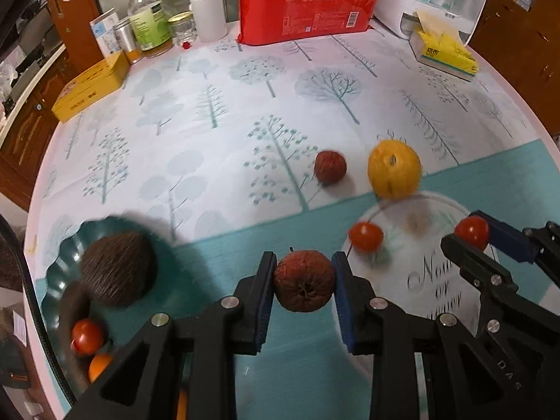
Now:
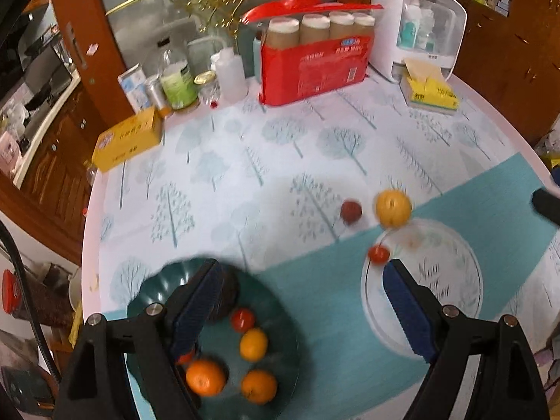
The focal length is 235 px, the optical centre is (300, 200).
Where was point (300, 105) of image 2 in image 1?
[284, 45]
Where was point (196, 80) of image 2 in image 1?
[169, 20]
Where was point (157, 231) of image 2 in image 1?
[91, 184]
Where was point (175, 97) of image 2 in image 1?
[143, 37]
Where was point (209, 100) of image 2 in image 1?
[182, 42]
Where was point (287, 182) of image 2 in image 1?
[248, 124]
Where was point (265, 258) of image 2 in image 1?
[197, 225]
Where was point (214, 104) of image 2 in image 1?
[187, 46]
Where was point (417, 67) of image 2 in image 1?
[431, 21]
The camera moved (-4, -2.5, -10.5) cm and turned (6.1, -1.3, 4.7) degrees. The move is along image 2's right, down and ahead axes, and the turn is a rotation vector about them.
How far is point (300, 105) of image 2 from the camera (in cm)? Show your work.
Match in image 1: (284, 45)
Lens distortion: too large to triangulate
Depth ≈ 48.1 cm
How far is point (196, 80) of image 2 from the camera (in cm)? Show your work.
Match in image 1: (169, 20)
Lens distortion: too large to triangulate
Depth ≈ 46.1 cm
